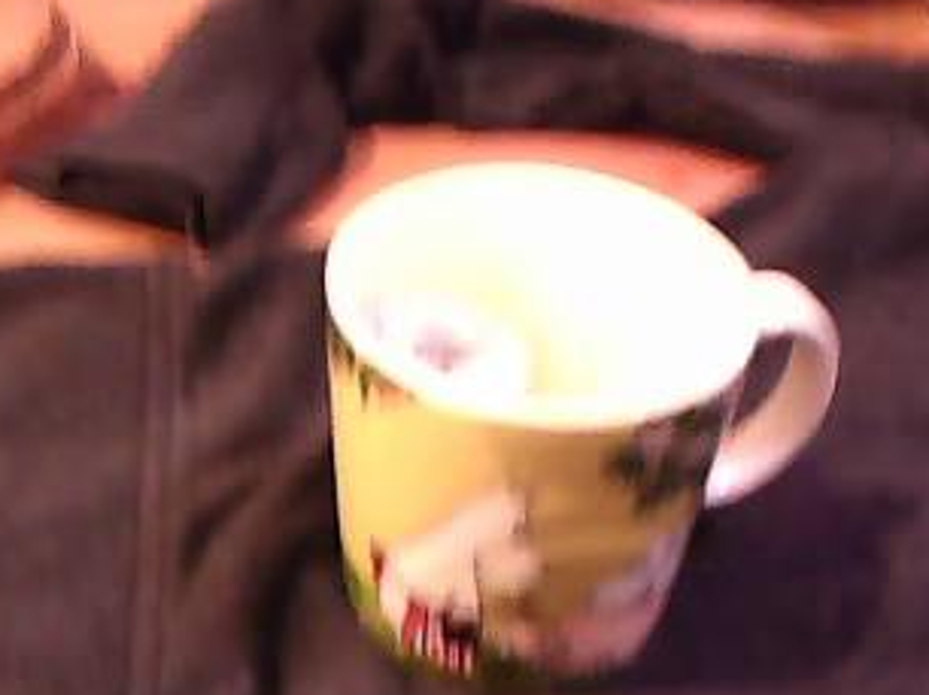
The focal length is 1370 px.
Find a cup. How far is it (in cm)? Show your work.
Location: (544, 332)
Edges: (581, 171), (581, 690)
Size in the image = 690 - 171 = 519 px
Actual size ≈ 10.8 cm
Depth = focal length * actual size / size in the image = 1370 * 10.8 / 519 = 28.5 cm
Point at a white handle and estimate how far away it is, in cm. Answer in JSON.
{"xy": [766, 438], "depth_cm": 30.9}
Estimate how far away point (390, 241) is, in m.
0.272
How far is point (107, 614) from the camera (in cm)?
28.0
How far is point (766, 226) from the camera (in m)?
0.419
